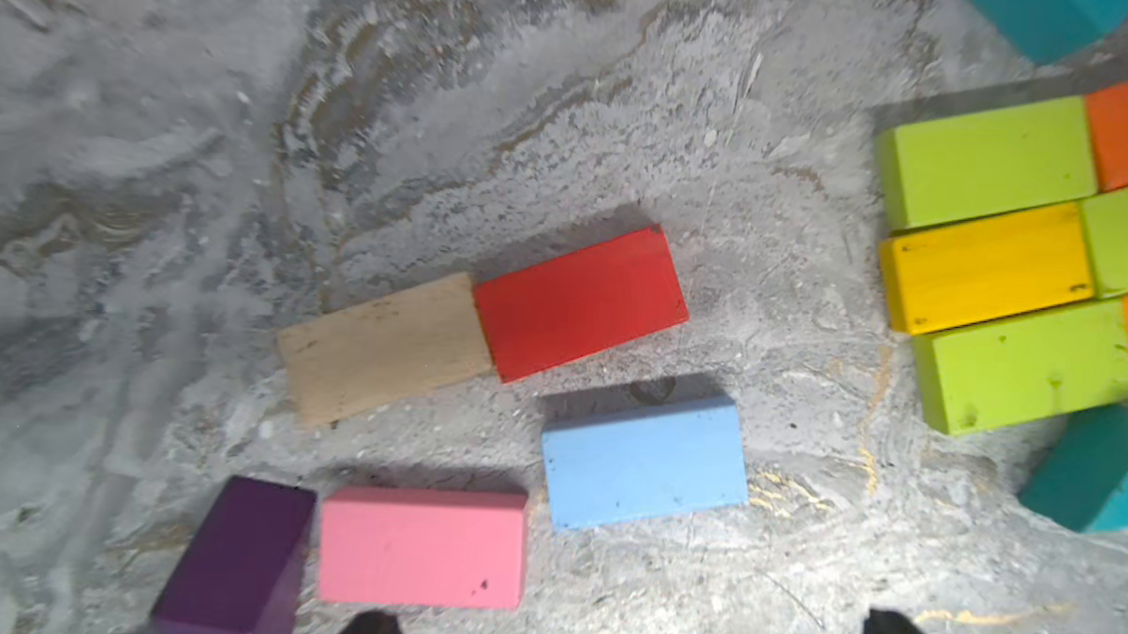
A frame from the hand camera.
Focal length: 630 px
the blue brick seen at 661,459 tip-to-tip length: 6 cm
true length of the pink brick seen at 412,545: 6 cm
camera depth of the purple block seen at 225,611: 18 cm
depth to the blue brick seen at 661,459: 19 cm
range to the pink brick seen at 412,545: 19 cm
